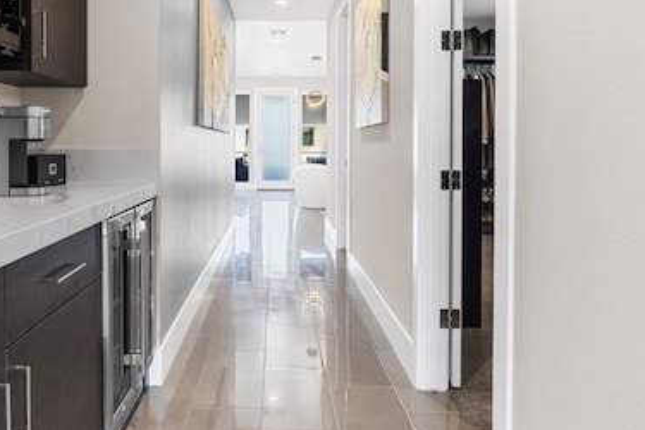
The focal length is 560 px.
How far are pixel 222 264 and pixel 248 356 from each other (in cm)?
228

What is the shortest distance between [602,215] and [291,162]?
42.4 ft

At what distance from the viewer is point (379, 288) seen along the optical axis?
150 inches

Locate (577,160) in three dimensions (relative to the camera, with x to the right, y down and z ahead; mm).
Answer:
(569, -126, 1334)

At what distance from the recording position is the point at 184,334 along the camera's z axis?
3276mm

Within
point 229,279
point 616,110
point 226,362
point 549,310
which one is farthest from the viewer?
point 229,279

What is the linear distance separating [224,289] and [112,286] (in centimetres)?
245

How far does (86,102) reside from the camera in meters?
2.52

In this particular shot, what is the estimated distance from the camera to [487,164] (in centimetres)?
715

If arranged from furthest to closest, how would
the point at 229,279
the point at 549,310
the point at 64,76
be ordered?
1. the point at 229,279
2. the point at 64,76
3. the point at 549,310

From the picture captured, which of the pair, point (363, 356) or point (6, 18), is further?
point (363, 356)

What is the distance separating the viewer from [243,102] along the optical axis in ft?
45.0

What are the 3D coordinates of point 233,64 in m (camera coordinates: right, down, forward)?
(-1.07, -1.79, 6.50)

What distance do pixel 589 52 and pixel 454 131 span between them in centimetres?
143

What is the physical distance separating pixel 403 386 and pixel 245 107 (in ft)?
38.5

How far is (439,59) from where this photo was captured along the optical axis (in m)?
2.63

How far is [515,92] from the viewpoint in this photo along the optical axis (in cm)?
163

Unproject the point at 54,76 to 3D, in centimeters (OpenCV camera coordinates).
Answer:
(-110, -57, 218)

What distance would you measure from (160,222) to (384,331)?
5.05 feet

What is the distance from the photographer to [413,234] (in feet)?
9.25

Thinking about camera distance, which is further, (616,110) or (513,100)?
(513,100)

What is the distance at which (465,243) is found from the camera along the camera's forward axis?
3411 millimetres
